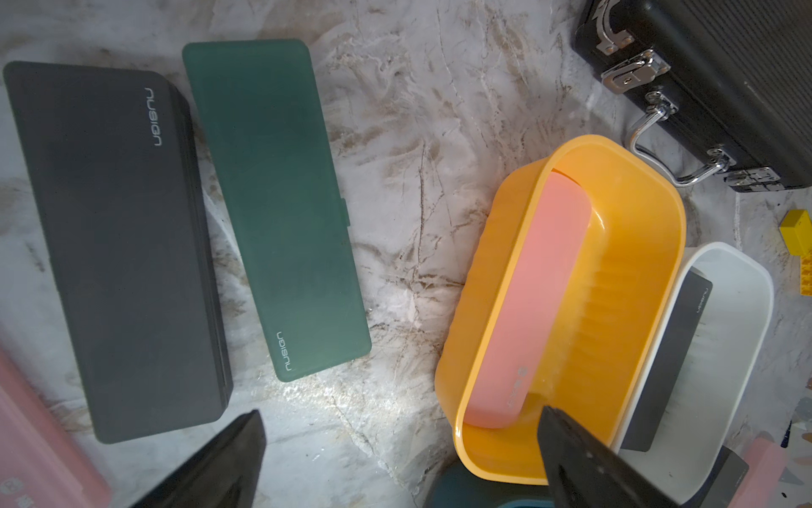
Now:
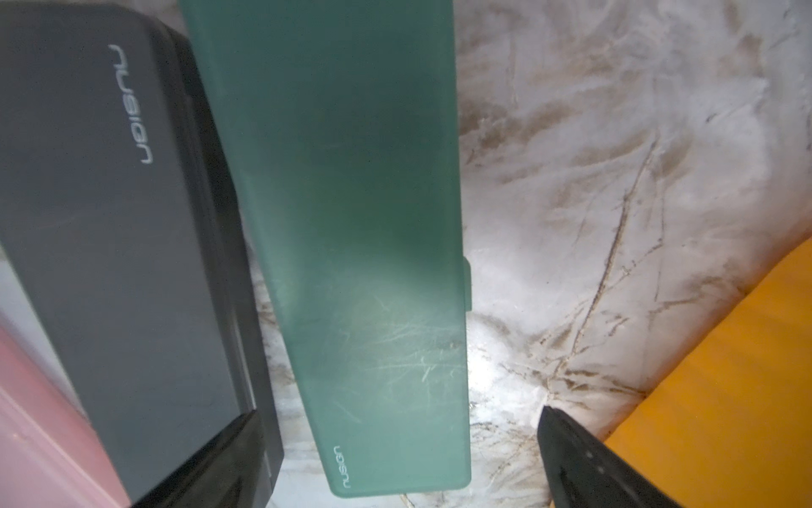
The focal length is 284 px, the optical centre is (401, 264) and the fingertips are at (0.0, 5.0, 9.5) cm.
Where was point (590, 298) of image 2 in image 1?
[418, 227]
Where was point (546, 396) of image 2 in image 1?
[412, 295]
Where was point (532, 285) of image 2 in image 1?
[386, 222]
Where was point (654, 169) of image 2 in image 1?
[428, 156]
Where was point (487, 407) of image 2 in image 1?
[378, 310]
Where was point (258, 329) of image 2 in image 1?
[213, 272]
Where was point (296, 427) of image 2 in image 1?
[243, 356]
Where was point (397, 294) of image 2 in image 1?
[307, 220]
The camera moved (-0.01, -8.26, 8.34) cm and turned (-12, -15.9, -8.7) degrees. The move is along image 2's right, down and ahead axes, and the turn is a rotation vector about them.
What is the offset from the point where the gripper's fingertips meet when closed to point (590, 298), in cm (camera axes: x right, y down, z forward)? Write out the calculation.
Match in image 1: (418, 227)
Lens distortion: small
With the camera's turn undone = (418, 227) rotated by (12, 15.9, 8.7) degrees = (515, 169)
Shift in y = 169 − 298 = -129 px
Pixels from centre = 169 − 264 = -95 px
Depth = (focal length × move down − pixels from centre × move ahead) / shift = (284 × (-8.26) − (-95) × 8.34) / (-129) = (-2345.84 − (-792.3)) / (-129) = -1553.54 / (-129) = 12.0 cm
Right of the camera ≈ 8.0 cm
Down from the camera ≈ 1.3 cm
Offset = (right, down, depth) − fingertips = (8.0, 1.3, 12.0) − (0.0, 5.0, 9.5) = (8.0, -3.7, 2.5) cm
Would closing now pinch that exact spot? no
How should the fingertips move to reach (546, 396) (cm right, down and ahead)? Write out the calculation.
Match in image 1: (412, 295)
Lens distortion: small
With the camera's turn undone = (412, 295) rotated by (12, 15.9, 8.7) degrees = (493, 243)
Shift in y = 243 − 396 = -153 px
Pixels from centre = 243 − 264 = -21 px
Depth = (focal length × move down − pixels from centre × move ahead) / shift = (284 × (-8.26) − (-21) × 8.34) / (-153) = (-2345.84 − (-175.14)) / (-153) = -2170.7 / (-153) = 14.2 cm
Right of the camera ≈ 7.2 cm
Down from the camera ≈ 6.1 cm
Offset = (right, down, depth) − fingertips = (7.2, 6.1, 14.2) − (0.0, 5.0, 9.5) = (7.2, 1.1, 4.7) cm
Would closing now pinch that exact spot? no
